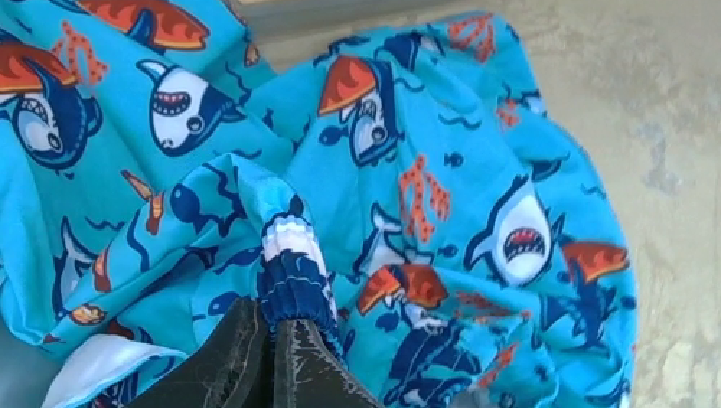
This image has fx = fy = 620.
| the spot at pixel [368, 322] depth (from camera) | 0.308m. |
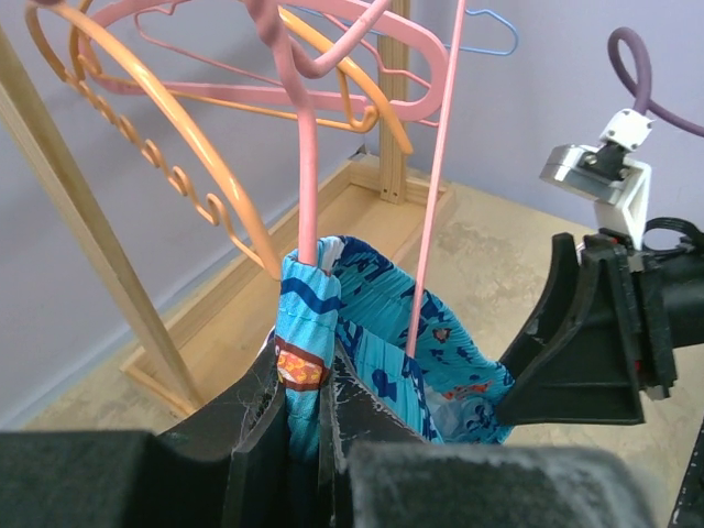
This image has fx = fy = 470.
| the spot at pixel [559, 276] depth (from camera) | 0.324m. |
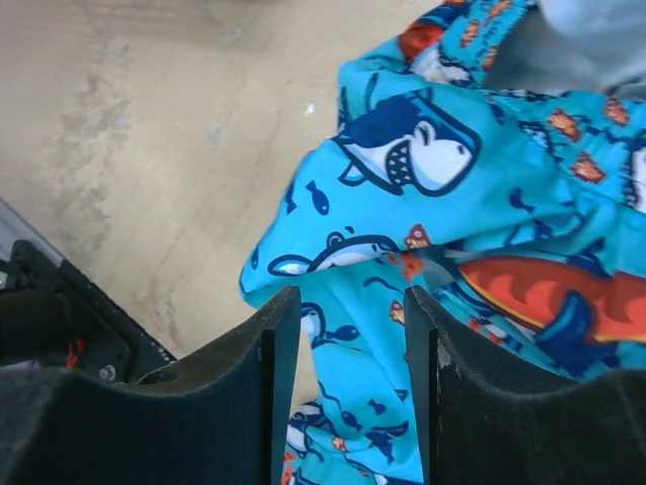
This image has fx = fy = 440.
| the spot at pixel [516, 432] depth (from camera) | 0.050m. |
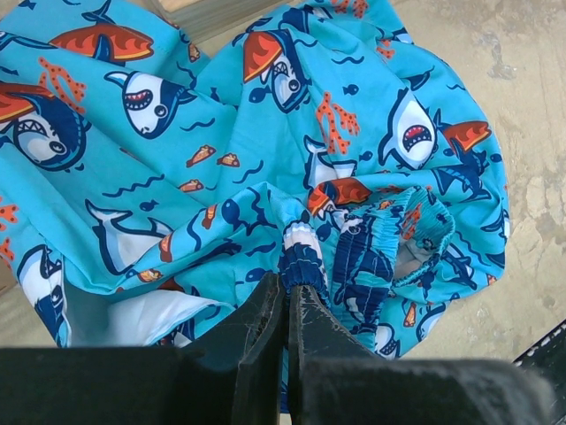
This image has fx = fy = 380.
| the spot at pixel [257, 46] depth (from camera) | 0.275m. |
